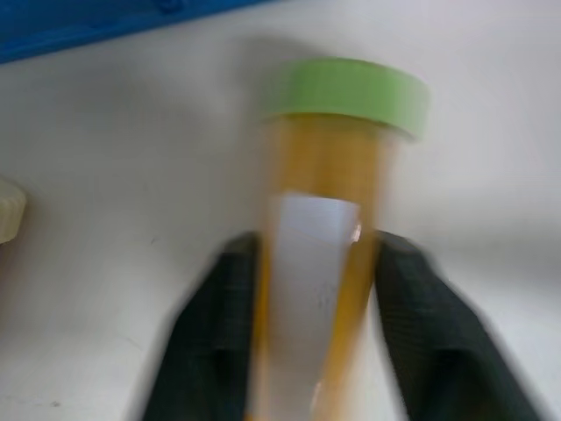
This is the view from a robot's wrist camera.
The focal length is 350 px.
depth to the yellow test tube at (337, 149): 85 millimetres
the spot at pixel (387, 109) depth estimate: 76 millimetres
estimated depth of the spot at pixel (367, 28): 100 millimetres
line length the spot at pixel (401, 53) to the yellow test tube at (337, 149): 40 millimetres
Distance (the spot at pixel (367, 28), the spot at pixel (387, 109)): 39 millimetres
